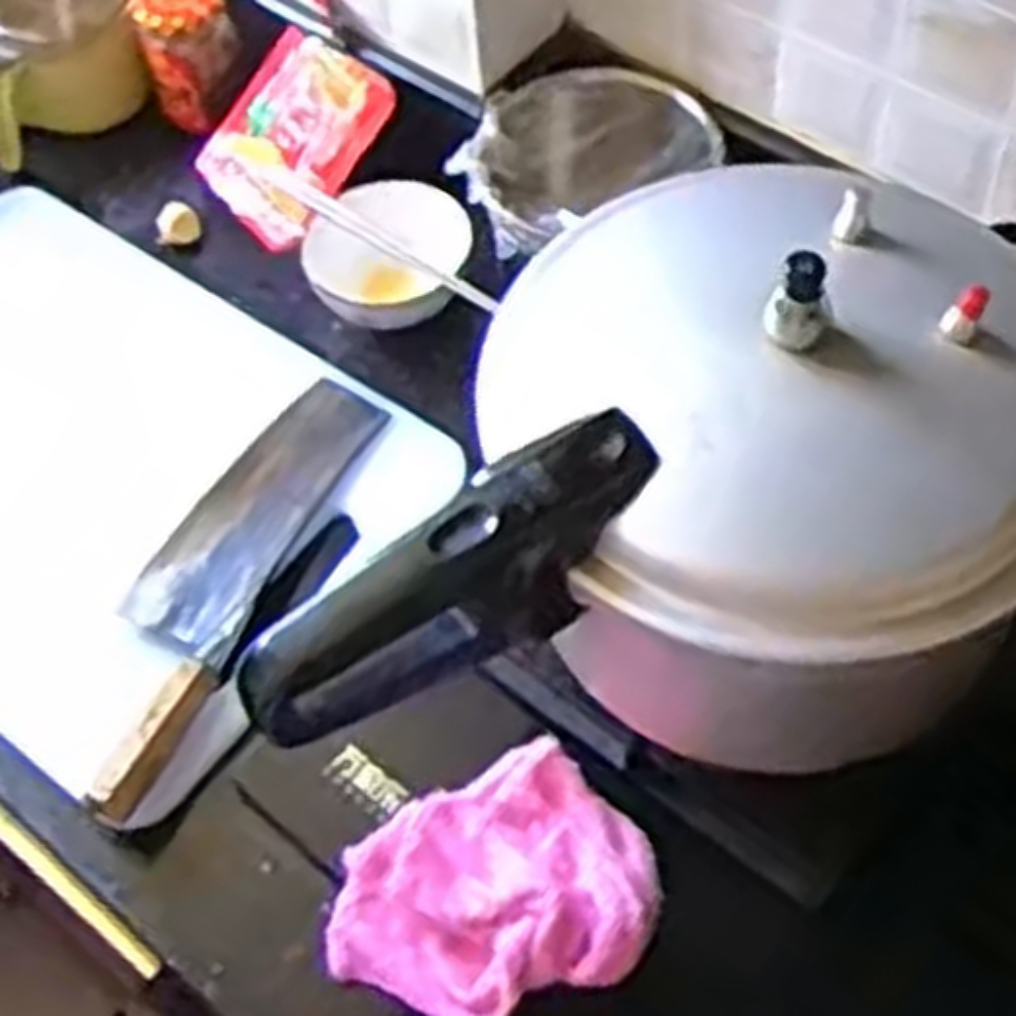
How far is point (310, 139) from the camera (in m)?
1.063
